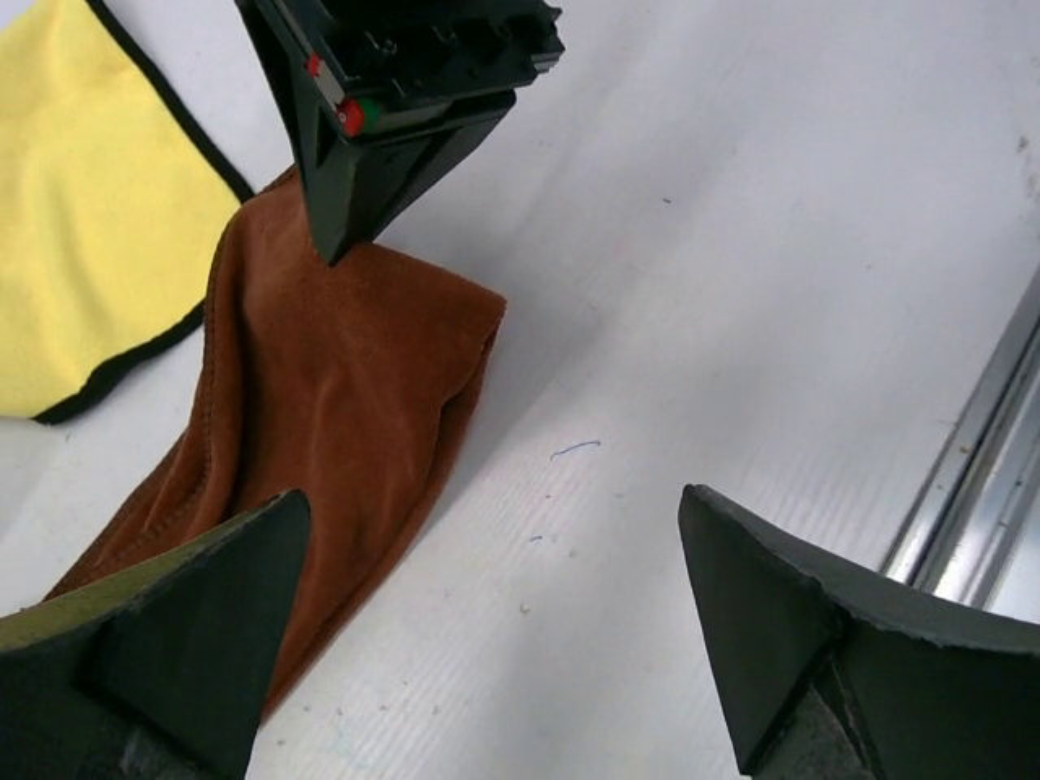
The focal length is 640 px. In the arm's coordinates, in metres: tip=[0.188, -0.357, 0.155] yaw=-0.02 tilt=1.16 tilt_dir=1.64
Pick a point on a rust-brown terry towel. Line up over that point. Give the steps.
Rust-brown terry towel: at (337, 394)
Spot straight below the gripper: (570, 545)
Error right in the image ≈ -0.102 m
Error up in the image ≈ 0.067 m
Image right, in the arm's axes = (cos(yaw), sin(yaw)) = (cos(-0.02), sin(-0.02)) = (1.000, -0.020)
Image up, in the arm's axes = (-sin(yaw), cos(yaw)) = (0.020, 1.000)
Move = error right × image right + error up × image up = -0.102 × (1.000, -0.020) + 0.067 × (0.020, 1.000) = (-0.101, 0.069) m
Target = tip + move = (0.188, -0.357) + (-0.101, 0.069) = (0.087, -0.288) m
Length of the move = √((-0.101)² + 0.069²) = 0.122 m
Lined up to begin with (within 0.02 m)? 0.122 ≥ 0.02, so no
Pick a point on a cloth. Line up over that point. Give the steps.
Cloth: at (117, 194)
Spot straight below the gripper: (570, 545)
Error right in the image ≈ -0.269 m
Error up in the image ≈ 0.211 m
Image right, in the arm's axes = (cos(yaw), sin(yaw)) = (cos(-0.02), sin(-0.02)) = (1.000, -0.020)
Image up, in the arm's axes = (-sin(yaw), cos(yaw)) = (0.020, 1.000)
Move = error right × image right + error up × image up = -0.269 × (1.000, -0.020) + 0.211 × (0.020, 1.000) = (-0.265, 0.216) m
Target = tip + move = (0.188, -0.357) + (-0.265, 0.216) = (-0.077, -0.141) m
Length of the move = √((-0.265)² + 0.216²) = 0.342 m
Lined up to begin with (within 0.02 m)? 0.342 ≥ 0.02, so no
